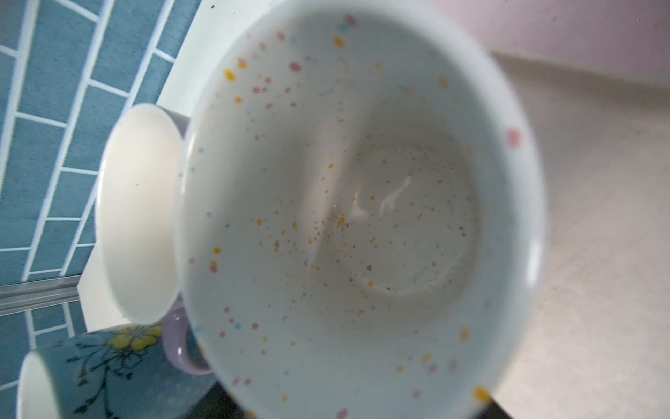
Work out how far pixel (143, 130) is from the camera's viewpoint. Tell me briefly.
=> In this image, the depth of pixel (143, 130) is roughly 11.1 centimeters.
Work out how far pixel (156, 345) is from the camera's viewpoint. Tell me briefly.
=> In this image, the depth of pixel (156, 345) is roughly 12.2 centimeters.
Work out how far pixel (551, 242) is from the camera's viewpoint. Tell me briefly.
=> In this image, the depth of pixel (551, 242) is roughly 10.3 centimeters.
